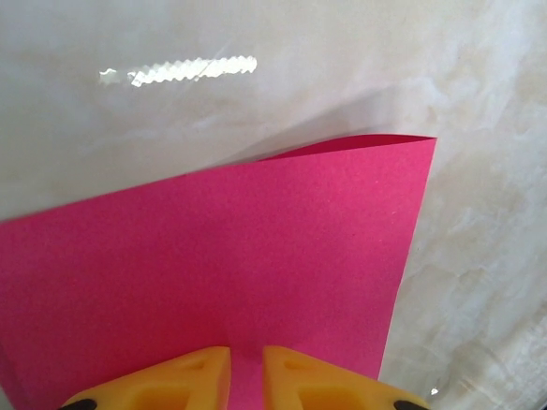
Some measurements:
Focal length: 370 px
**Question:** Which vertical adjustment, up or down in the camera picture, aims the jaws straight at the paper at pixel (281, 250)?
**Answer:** Up

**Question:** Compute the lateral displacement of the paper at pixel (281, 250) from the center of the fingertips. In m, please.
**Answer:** Right by 0.008 m

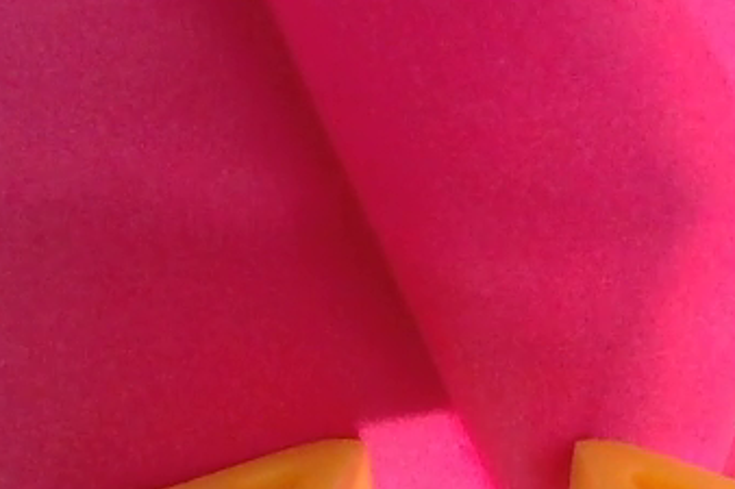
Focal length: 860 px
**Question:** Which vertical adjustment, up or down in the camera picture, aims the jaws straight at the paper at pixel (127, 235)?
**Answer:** Up

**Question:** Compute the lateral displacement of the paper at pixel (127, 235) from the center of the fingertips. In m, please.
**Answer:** Left by 0.028 m

